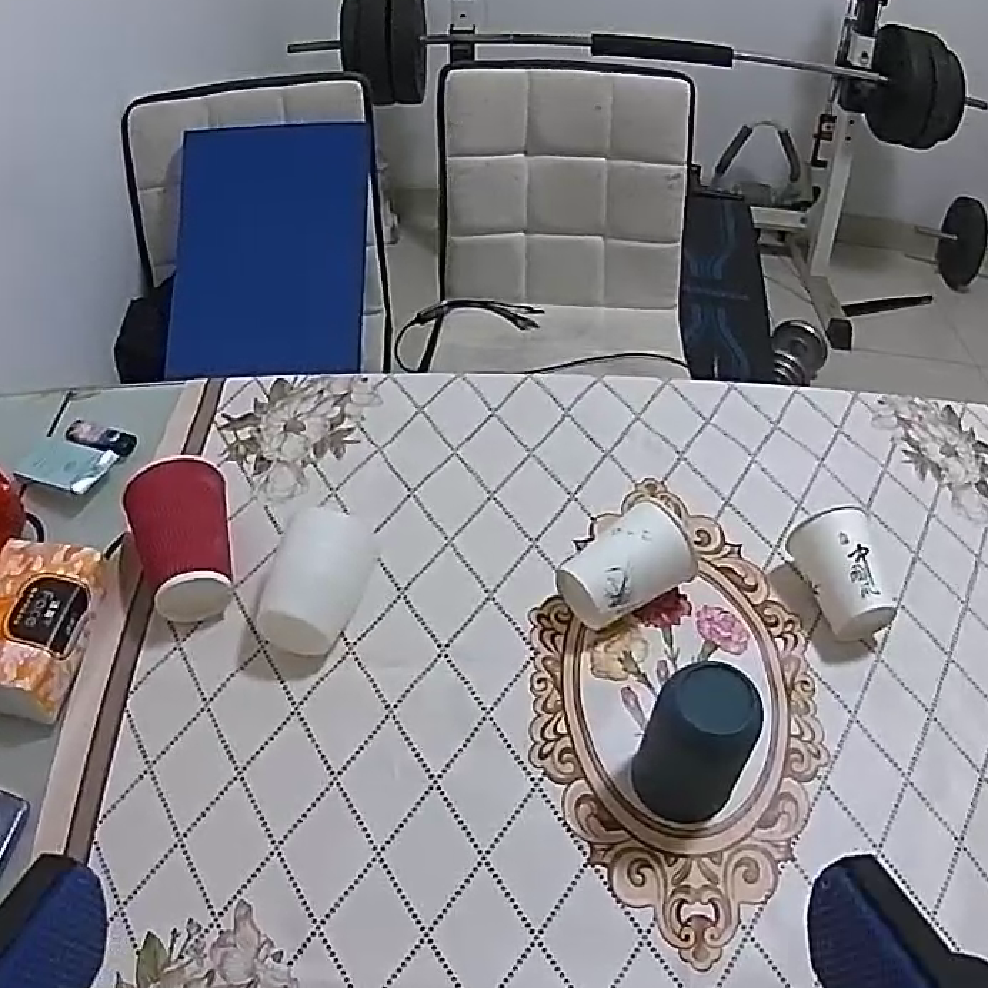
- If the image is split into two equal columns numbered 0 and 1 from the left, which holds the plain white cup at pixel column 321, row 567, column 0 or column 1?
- column 0
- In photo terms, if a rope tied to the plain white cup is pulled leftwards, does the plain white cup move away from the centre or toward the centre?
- away from the centre
